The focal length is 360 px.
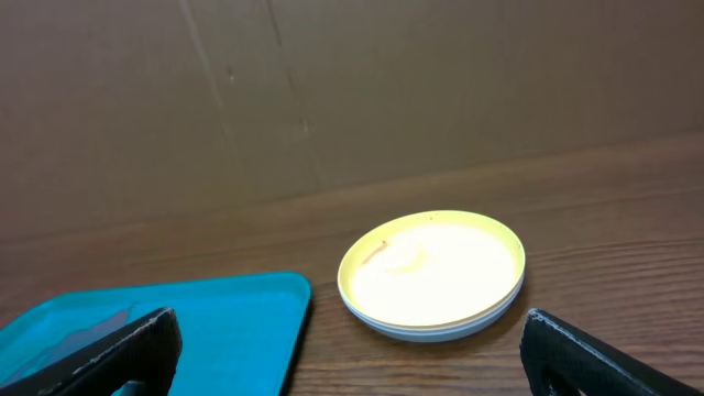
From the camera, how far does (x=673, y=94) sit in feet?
1.652

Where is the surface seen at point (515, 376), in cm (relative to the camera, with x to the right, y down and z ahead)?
(12.2, 13.2, 25.9)

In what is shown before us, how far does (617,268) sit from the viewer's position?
32.5cm

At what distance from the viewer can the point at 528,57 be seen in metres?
0.512

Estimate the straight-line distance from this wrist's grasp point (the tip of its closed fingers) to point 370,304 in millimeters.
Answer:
265

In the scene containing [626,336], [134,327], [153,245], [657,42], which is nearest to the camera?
[134,327]

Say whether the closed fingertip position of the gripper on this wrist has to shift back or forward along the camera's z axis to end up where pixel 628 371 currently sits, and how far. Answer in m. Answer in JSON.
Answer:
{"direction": "back", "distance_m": 0.034}

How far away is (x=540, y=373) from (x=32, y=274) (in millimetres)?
810

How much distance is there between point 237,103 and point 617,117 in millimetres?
600

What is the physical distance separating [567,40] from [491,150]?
0.598 ft

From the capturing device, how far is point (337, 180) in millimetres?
646

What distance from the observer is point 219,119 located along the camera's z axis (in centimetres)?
62.6

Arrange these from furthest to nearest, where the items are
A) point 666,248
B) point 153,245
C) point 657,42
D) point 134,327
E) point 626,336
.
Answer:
1. point 153,245
2. point 657,42
3. point 666,248
4. point 626,336
5. point 134,327

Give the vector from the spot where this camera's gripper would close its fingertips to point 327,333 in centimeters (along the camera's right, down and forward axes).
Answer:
(-2.0, 9.6, 24.5)

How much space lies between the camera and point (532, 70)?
0.519 m

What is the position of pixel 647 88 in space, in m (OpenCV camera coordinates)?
(0.428, -0.155, 0.507)

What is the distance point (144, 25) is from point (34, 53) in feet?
0.742

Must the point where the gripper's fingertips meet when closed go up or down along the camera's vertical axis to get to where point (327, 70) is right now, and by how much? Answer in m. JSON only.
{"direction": "up", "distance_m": 0.234}

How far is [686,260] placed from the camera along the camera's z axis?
0.315 m

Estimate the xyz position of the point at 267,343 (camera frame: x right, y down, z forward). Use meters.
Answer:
(-0.078, 0.141, 0.342)

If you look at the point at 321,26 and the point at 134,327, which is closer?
the point at 134,327

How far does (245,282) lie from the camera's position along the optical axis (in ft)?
1.398

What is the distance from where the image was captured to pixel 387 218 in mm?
510

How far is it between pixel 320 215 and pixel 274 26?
0.299m

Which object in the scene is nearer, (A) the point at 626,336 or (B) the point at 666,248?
(A) the point at 626,336

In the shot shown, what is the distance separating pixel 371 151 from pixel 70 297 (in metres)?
0.488

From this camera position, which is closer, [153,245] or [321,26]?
[321,26]
